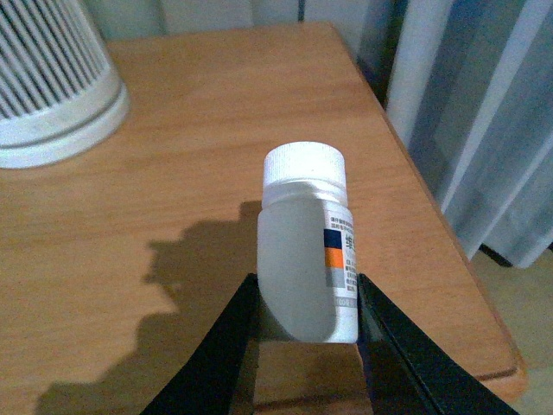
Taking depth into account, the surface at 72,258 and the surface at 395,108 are 0.378 metres apart.
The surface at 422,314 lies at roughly 0.171 metres from the camera.
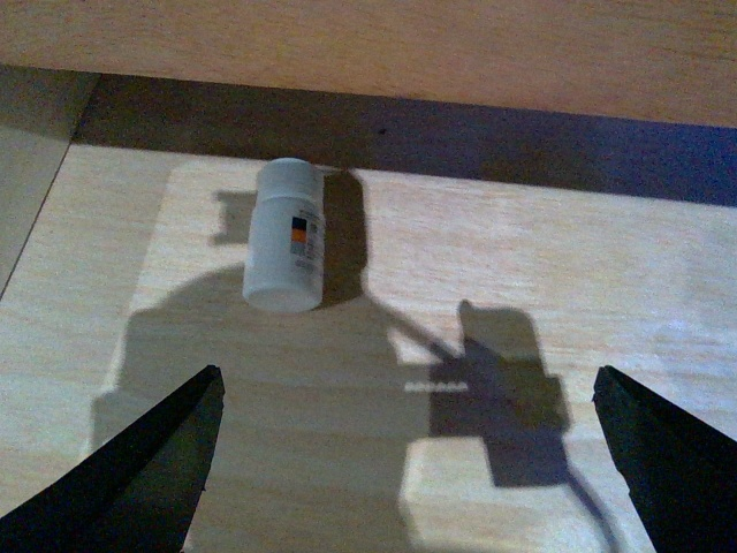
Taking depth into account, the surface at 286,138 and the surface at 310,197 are 0.059 metres apart.
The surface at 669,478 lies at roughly 0.080 metres from the camera.
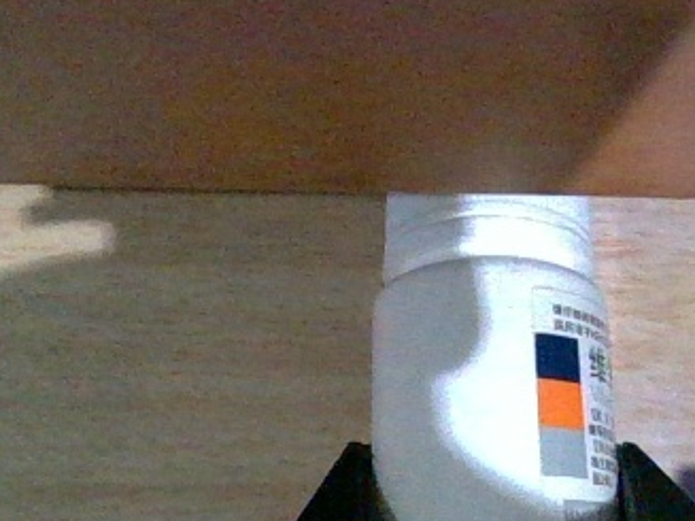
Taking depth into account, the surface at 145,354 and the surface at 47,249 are 0.029 metres apart.
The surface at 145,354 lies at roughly 0.156 metres from the camera.
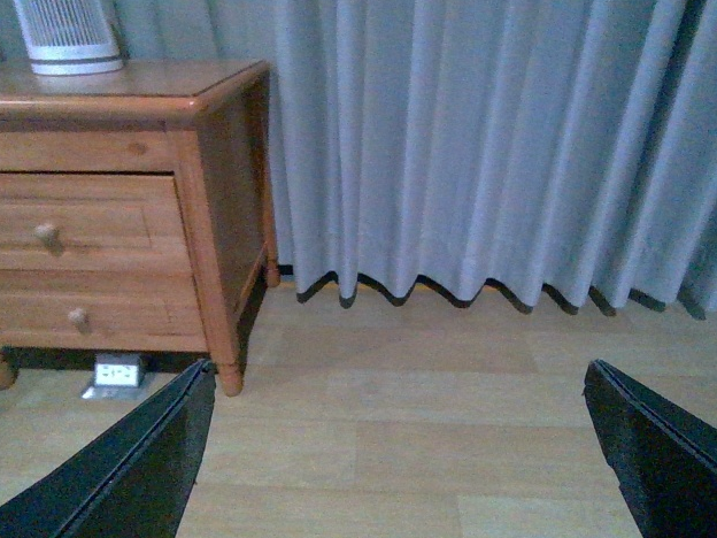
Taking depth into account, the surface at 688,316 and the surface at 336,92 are 0.907 metres apart.
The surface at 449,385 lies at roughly 0.835 metres from the camera.
